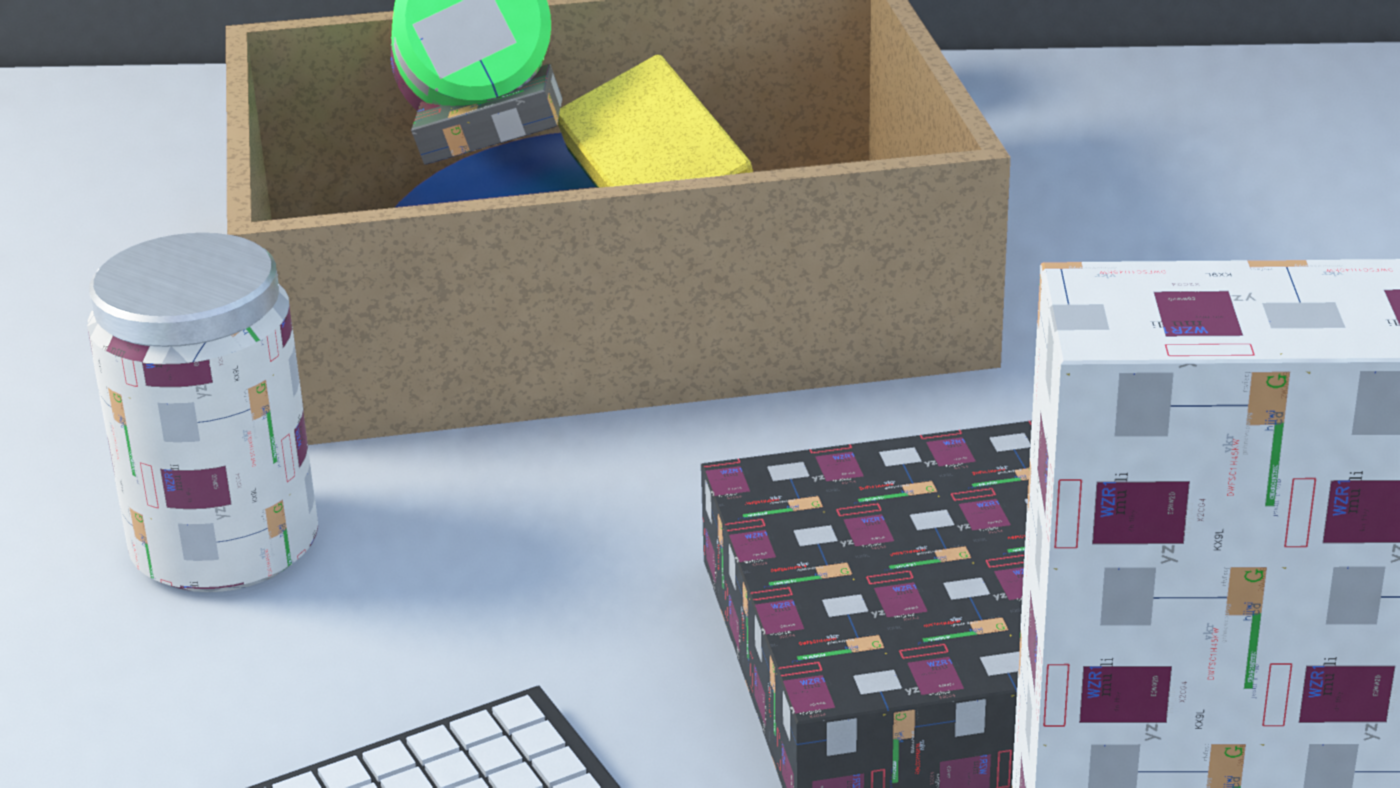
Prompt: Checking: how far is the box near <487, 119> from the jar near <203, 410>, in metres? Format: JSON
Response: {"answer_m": 0.284}

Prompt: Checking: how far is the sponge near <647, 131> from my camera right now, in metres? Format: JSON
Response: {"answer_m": 1.250}

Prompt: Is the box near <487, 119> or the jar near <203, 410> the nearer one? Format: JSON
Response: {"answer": "jar"}

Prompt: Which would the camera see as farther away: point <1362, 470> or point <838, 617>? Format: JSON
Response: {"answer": "point <838, 617>"}

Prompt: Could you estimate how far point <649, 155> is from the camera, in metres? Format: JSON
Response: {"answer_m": 1.240}

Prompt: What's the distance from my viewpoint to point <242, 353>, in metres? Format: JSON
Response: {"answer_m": 1.024}

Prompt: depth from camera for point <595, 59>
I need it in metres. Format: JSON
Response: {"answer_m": 1.377}

